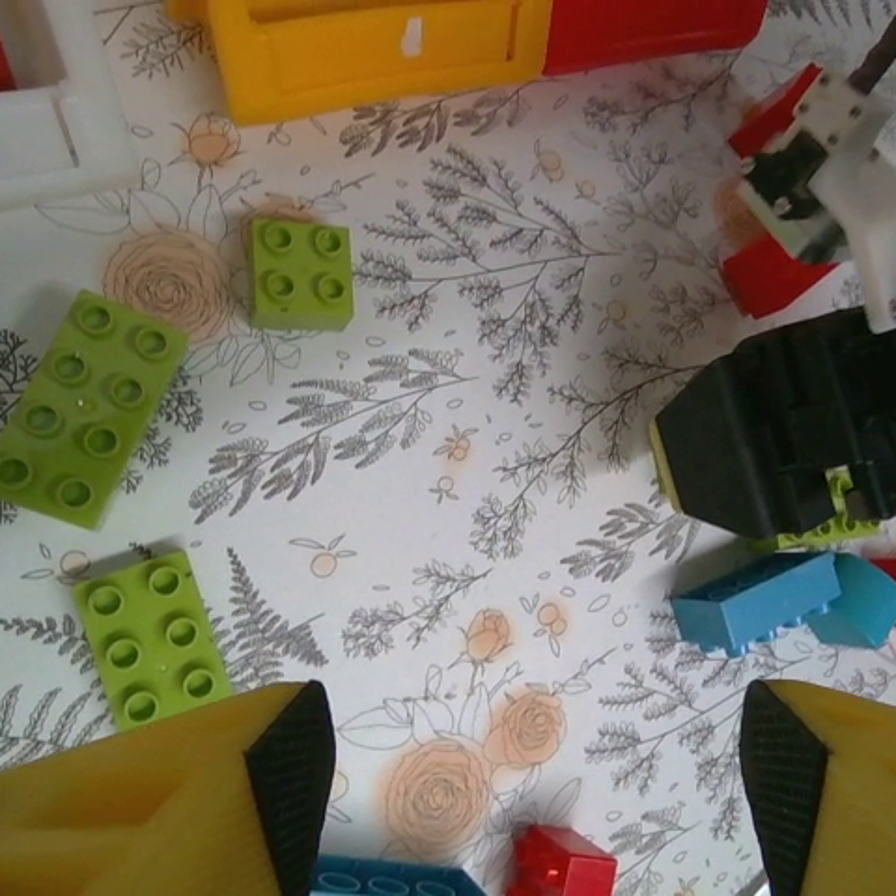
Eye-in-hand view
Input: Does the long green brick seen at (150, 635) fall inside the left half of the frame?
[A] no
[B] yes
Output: B
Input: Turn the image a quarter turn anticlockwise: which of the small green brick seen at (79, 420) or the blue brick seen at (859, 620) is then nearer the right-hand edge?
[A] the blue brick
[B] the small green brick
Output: A
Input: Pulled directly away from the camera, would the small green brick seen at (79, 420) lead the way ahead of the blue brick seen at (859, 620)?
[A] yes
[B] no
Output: B
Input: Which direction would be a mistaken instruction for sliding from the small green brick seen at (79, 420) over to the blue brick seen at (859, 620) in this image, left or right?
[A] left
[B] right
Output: A
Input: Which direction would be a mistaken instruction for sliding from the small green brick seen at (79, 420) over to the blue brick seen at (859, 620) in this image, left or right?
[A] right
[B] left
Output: B
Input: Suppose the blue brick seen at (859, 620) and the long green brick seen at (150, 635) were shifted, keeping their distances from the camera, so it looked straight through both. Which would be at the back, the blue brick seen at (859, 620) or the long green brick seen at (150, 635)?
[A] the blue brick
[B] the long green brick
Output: A
